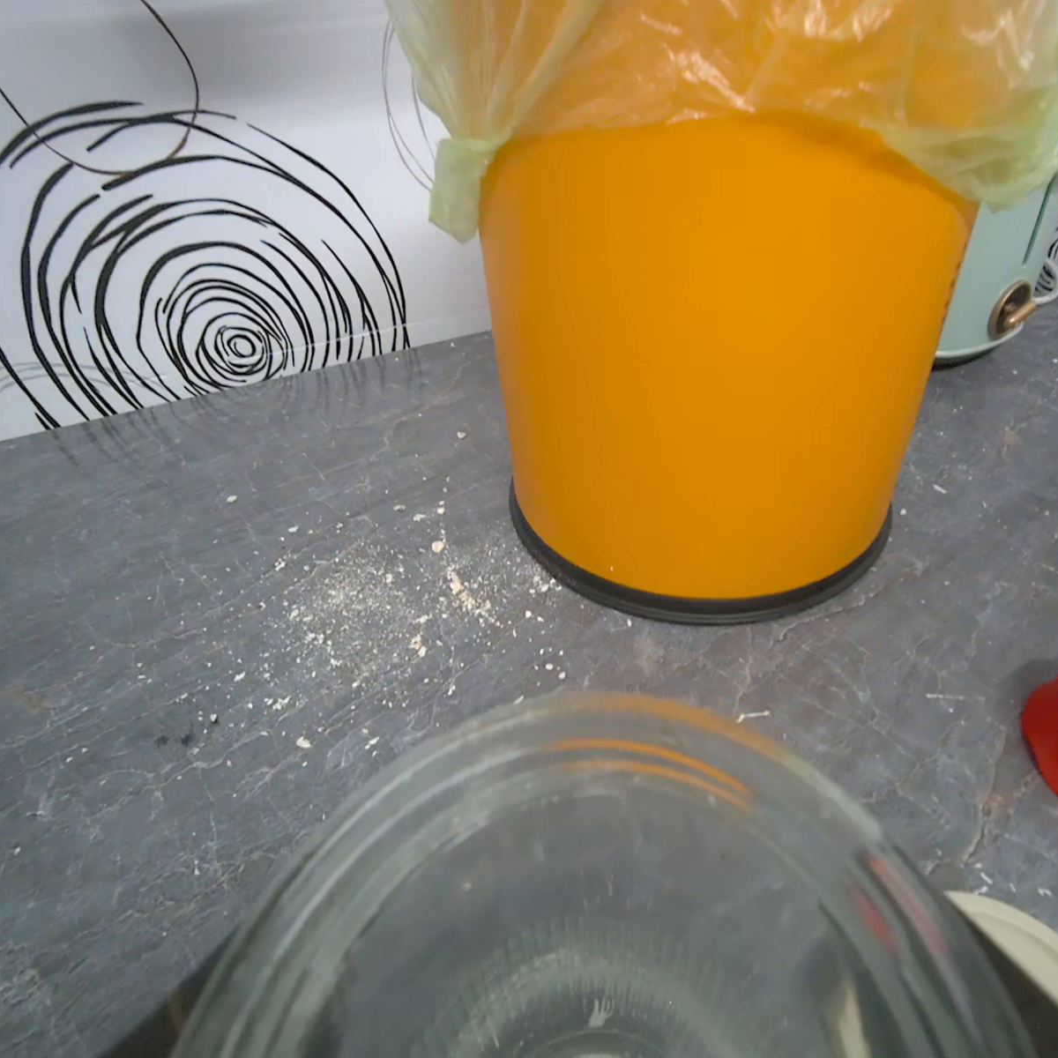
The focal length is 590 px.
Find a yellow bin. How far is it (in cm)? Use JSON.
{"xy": [725, 262], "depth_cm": 19.6}
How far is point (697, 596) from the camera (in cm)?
28.7
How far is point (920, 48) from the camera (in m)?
0.16
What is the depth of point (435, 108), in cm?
22.0
